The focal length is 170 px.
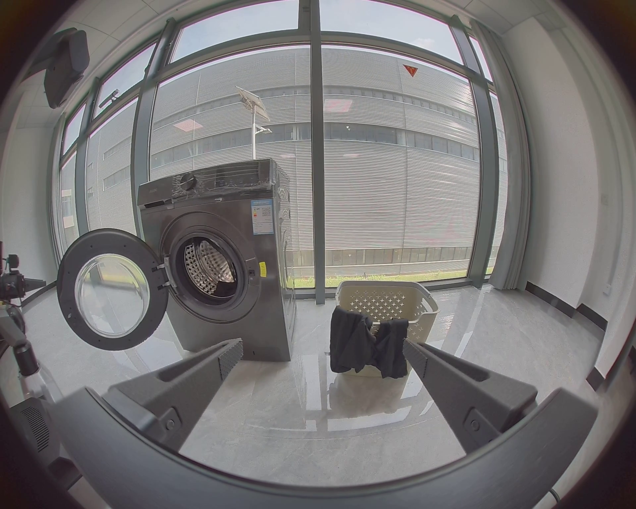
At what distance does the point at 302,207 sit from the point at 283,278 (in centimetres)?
64.1

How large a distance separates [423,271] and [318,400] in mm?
1290

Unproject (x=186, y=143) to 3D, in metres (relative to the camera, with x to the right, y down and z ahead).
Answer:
(-1.030, -0.867, 0.998)

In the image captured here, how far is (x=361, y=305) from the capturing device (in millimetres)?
798

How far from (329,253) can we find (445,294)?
105.5 centimetres

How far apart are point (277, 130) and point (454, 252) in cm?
175.1

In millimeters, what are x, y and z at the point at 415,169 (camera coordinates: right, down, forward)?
(718, -624, 1090)

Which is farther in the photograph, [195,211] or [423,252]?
[423,252]

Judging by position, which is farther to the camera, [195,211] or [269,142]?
[269,142]

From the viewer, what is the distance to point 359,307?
2.627 feet

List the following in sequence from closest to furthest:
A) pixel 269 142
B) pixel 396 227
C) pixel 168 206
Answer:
pixel 168 206, pixel 269 142, pixel 396 227

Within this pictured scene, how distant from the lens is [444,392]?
0.180ft

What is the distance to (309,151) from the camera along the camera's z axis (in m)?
1.042

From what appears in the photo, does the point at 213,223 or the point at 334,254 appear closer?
the point at 213,223

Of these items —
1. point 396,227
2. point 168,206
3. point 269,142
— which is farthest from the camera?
point 396,227

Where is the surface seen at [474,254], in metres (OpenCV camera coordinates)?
(1.480, 0.005, 1.287)

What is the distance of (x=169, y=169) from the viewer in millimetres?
1039

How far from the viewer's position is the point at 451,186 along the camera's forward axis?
1133mm

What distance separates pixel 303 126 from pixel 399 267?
1.270m

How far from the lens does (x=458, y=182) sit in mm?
1126

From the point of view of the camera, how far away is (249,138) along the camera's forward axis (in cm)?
101.9

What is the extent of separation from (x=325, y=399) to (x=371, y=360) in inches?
10.20

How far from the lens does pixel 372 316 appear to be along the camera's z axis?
80.7 cm
